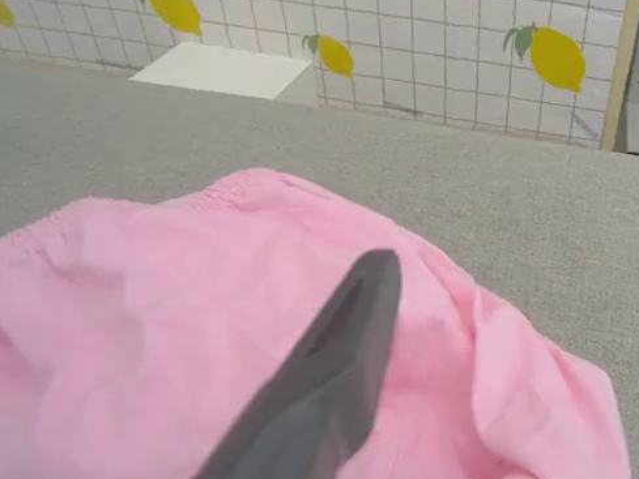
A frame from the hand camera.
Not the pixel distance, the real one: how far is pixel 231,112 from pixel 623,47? 58.9 cm
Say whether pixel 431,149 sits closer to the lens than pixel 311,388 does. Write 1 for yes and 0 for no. 0
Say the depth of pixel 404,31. 91.9 cm
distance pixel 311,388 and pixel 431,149 35.1 cm
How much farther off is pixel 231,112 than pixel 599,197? 11.2 cm
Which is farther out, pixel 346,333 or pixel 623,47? pixel 623,47
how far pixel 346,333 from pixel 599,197 31.5 cm
